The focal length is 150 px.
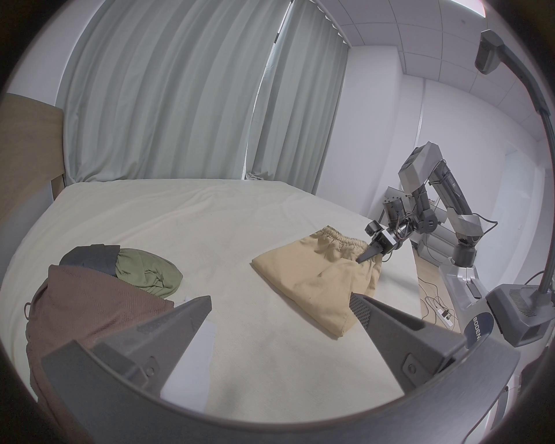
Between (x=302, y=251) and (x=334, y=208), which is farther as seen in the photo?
(x=334, y=208)

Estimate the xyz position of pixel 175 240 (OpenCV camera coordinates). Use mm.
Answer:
(-278, 49, 357)

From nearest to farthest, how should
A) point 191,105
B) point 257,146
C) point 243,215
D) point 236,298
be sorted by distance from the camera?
point 236,298
point 243,215
point 191,105
point 257,146

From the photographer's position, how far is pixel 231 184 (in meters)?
1.087

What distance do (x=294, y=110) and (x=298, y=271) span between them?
1760 millimetres

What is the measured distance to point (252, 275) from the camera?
0.326 meters

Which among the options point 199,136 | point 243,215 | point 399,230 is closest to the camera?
point 399,230

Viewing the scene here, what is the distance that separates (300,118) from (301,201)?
3.734 feet

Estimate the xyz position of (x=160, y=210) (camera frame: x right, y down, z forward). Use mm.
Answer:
(-440, -46, 476)

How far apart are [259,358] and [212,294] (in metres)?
0.142

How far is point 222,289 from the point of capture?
0.271 meters

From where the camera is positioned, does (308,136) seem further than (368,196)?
No

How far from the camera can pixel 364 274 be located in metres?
0.311

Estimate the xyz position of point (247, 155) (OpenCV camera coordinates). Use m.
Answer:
(-0.282, -0.635, 1.341)

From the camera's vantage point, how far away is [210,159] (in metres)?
1.117

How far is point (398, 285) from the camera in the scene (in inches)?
15.10

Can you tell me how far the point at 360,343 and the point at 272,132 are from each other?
1.619 metres

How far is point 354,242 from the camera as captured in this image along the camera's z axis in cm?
37.9

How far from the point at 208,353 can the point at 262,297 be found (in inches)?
5.73

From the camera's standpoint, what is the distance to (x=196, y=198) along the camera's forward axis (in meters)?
0.670

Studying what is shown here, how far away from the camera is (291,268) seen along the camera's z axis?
13.13 inches

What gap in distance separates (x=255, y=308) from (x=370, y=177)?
7.755 ft

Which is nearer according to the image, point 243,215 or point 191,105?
point 243,215
